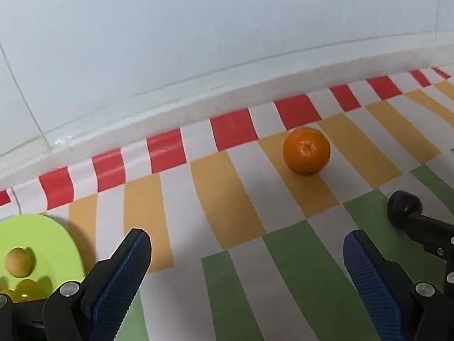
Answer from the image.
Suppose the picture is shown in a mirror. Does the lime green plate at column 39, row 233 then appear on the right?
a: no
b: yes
b
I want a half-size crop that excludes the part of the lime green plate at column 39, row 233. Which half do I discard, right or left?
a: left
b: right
a
